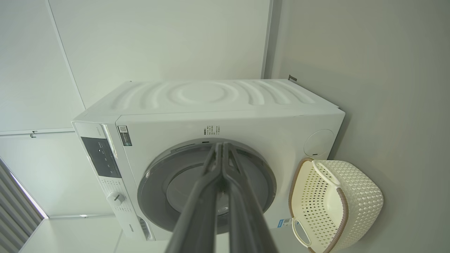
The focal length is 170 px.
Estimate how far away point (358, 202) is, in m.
0.410
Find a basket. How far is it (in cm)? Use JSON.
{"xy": [327, 192], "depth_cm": 63.6}
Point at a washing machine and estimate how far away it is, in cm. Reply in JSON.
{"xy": [149, 131], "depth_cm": 46.0}
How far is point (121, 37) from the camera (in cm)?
89.4
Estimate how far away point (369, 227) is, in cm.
43.6
